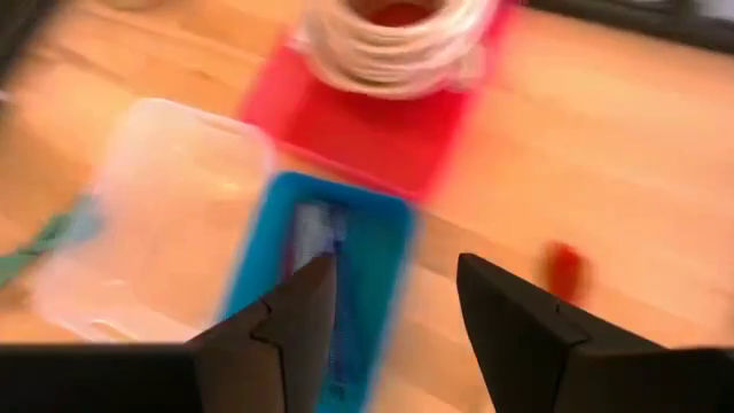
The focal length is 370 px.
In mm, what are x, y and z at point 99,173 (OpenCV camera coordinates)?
(-297, -35, 413)

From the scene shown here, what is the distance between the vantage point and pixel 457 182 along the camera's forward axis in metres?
0.35

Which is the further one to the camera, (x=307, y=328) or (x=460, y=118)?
(x=460, y=118)

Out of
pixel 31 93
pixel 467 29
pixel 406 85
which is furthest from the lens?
pixel 31 93

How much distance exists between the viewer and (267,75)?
338 mm

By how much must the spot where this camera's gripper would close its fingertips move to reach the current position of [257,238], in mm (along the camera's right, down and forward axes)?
(-100, 9, 203)

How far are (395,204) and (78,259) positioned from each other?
34.0cm

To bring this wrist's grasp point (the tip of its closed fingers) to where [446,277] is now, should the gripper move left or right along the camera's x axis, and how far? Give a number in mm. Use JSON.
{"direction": "right", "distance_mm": 61}

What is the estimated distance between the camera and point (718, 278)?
297 mm

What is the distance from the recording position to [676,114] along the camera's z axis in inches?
13.07

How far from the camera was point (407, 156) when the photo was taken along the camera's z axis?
0.36 meters

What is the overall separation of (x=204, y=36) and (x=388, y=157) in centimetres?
27.2

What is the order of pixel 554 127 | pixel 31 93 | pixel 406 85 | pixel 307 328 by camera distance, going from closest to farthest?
pixel 307 328, pixel 406 85, pixel 554 127, pixel 31 93

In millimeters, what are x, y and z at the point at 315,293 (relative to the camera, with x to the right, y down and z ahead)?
(-10, 19, 80)

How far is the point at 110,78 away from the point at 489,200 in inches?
17.97

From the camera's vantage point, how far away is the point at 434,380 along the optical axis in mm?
309

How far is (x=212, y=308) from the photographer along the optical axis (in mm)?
353

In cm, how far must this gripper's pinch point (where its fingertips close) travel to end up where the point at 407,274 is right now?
23.0

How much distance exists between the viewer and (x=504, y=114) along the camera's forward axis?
356 mm

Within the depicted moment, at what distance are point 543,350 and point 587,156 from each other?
1.072 feet

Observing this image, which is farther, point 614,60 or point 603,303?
point 614,60

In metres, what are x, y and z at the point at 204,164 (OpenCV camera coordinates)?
(-0.170, -0.043, 0.394)

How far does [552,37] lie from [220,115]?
13.89 inches

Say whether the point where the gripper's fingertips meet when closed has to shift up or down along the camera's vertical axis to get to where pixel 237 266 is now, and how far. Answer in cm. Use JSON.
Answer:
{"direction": "down", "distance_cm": 3.1}

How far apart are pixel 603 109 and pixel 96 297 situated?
52.7 centimetres

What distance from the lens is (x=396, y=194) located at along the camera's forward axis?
0.35m

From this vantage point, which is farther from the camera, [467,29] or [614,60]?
[614,60]
